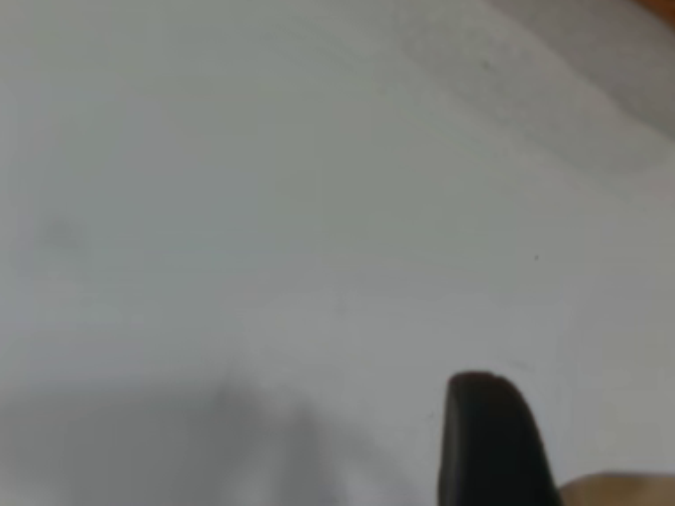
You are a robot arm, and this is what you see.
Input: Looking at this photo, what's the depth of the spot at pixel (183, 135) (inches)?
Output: About 15.9 inches
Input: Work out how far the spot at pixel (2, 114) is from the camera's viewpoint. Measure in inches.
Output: About 15.6 inches
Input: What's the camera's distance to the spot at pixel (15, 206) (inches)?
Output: About 15.4 inches
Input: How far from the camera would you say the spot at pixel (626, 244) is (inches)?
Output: About 16.4 inches
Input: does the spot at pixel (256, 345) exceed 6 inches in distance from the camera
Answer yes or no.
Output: Yes
